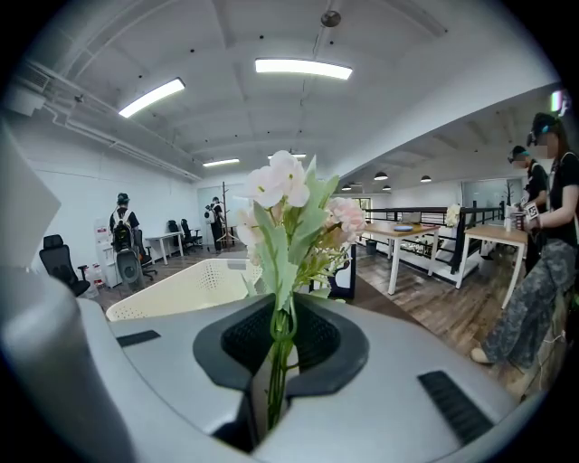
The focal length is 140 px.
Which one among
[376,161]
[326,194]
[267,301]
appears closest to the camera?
[267,301]

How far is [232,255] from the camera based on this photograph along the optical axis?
0.963 meters

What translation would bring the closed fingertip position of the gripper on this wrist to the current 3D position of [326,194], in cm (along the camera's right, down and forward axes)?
(3.9, -8.0, 0.2)

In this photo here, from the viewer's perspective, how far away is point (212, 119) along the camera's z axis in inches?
112.03

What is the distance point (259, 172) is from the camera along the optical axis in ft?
0.351

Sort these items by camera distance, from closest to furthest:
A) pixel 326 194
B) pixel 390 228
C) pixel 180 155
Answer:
pixel 326 194 < pixel 390 228 < pixel 180 155

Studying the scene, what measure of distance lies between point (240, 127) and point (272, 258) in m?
4.757

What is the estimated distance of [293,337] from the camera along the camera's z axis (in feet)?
0.305

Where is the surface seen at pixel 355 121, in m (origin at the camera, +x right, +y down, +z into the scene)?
(1.750, -2.716, 2.774)

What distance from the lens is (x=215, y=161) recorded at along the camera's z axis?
401.6cm

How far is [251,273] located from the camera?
0.422 meters

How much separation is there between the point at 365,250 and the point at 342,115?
3.623 m

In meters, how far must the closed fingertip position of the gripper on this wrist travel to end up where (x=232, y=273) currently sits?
0.387

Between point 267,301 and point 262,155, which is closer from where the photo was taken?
point 267,301

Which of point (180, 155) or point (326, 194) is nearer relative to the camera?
point (326, 194)

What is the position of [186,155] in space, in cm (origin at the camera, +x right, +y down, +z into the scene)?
(-341.5, -243.0, 371.5)

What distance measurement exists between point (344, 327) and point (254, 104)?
13.289 feet

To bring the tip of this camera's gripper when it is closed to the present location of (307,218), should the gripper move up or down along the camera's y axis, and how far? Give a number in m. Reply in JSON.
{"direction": "up", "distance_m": 0.060}

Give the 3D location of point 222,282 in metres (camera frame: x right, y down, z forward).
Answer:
(-0.228, 0.192, 0.432)

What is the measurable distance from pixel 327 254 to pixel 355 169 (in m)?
4.167

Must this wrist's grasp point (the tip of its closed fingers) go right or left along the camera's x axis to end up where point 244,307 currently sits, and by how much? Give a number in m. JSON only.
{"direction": "left", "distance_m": 0.020}

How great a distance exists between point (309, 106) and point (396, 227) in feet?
11.130

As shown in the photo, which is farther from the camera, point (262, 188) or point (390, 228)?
point (390, 228)

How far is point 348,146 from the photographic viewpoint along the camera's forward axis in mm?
3440

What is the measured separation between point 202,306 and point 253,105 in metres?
3.997

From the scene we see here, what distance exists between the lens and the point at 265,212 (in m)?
0.100

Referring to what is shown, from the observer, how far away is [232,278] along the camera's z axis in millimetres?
431
